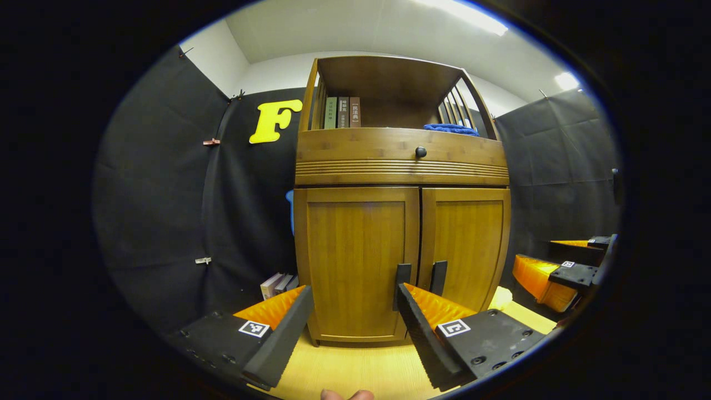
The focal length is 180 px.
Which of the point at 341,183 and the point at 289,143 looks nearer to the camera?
the point at 341,183

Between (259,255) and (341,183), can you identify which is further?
(259,255)

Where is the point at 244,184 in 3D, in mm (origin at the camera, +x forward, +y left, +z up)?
(799, 572, 107)

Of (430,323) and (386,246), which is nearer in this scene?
(430,323)

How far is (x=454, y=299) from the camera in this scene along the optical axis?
358 millimetres

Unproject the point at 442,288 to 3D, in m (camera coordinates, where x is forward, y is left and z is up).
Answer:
(0.330, -0.204, -0.225)

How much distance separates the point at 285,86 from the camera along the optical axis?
884 millimetres

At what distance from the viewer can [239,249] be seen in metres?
0.782

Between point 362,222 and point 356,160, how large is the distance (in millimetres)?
158

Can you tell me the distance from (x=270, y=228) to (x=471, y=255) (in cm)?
84.8

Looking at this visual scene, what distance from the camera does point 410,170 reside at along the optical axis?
0.380 meters

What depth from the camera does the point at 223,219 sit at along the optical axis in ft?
2.503

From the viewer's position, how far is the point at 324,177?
1.268ft

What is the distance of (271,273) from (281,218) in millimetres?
356

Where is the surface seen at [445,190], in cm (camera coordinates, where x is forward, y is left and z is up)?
(37.0, -20.9, 3.1)

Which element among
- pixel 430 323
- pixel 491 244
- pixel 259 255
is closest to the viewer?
pixel 430 323

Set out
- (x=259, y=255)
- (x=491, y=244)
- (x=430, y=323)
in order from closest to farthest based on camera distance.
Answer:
(x=430, y=323)
(x=491, y=244)
(x=259, y=255)

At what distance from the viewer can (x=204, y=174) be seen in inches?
27.00

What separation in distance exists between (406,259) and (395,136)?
1.079ft

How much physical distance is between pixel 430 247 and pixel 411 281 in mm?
105

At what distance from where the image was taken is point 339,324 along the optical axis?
0.386m

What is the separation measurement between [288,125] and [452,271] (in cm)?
102.0

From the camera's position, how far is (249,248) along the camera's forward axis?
31.37 inches
